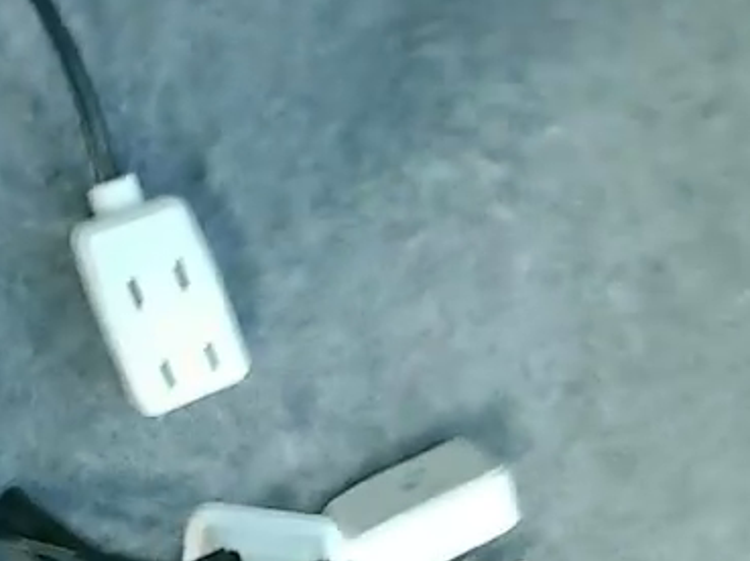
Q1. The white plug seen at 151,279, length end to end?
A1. about 2.1 inches

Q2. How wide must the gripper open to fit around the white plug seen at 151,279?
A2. about 1.2 inches

